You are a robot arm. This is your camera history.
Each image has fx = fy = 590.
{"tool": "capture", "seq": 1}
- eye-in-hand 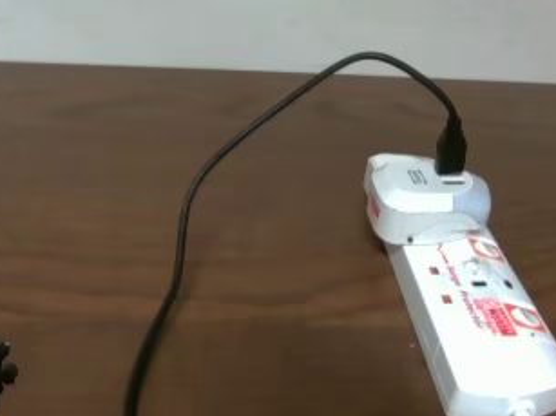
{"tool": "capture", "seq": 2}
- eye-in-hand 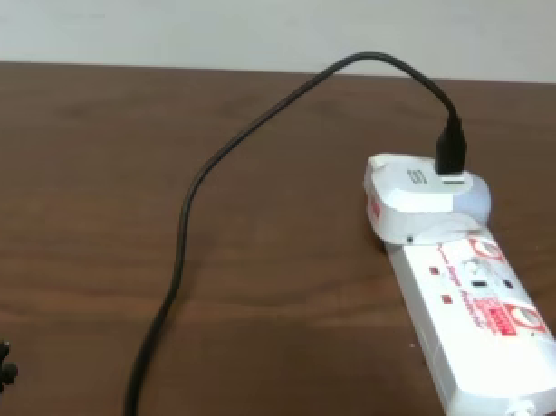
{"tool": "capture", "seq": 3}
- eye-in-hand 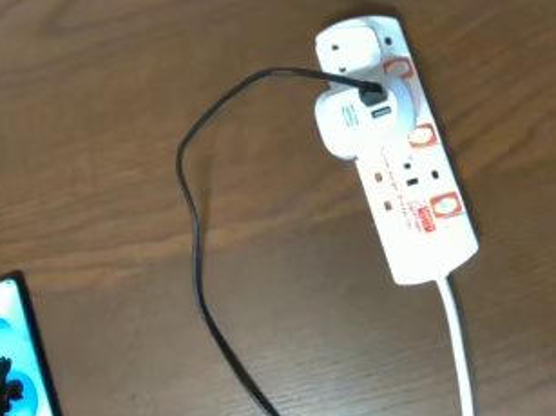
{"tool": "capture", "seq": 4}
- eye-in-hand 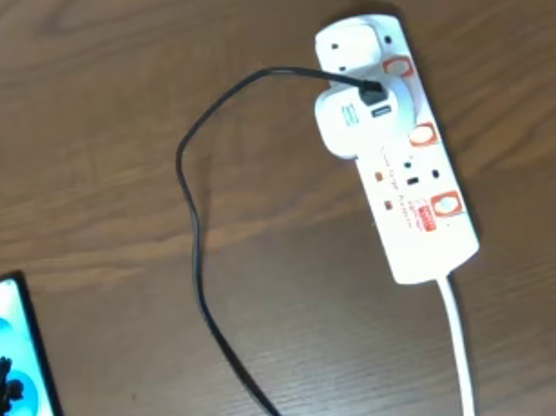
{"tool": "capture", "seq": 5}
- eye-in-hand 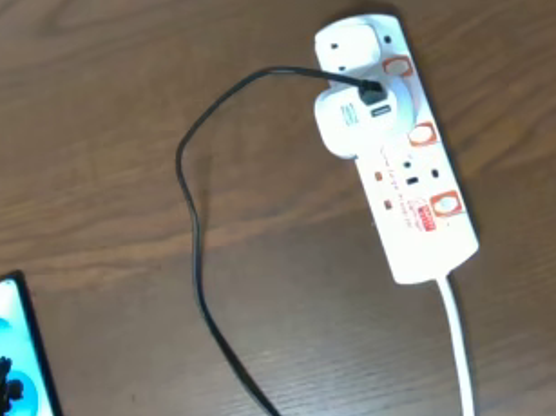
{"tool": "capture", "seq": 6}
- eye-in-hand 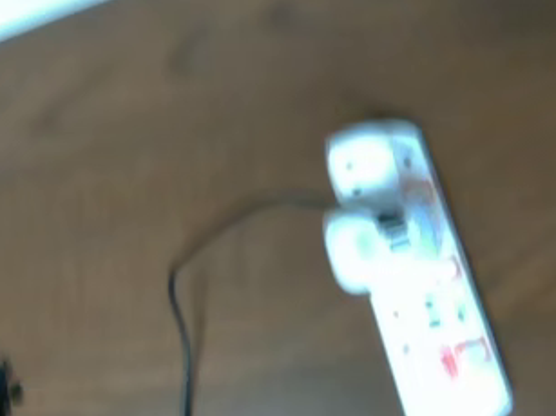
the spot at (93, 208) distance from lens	489 millimeters.
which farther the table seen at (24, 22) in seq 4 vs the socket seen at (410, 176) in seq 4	The table.
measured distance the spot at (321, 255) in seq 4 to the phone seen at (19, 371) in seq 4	286 millimeters.
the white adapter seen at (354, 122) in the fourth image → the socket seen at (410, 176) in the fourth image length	62 millimeters.
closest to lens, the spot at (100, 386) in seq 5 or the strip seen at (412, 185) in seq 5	The strip seen at (412, 185) in seq 5.
